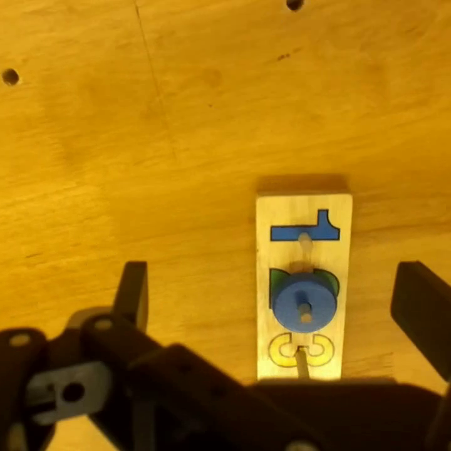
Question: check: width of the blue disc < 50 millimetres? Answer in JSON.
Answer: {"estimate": true}

